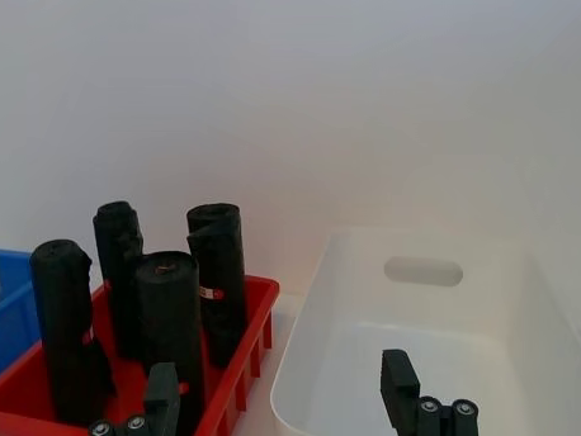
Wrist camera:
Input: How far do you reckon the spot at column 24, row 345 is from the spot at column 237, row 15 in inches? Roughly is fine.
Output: 16 in
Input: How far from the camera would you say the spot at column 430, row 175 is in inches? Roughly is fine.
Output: 21 in
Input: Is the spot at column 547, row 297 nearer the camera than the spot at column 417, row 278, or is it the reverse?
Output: The spot at column 547, row 297
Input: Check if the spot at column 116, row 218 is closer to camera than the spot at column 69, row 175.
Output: Yes
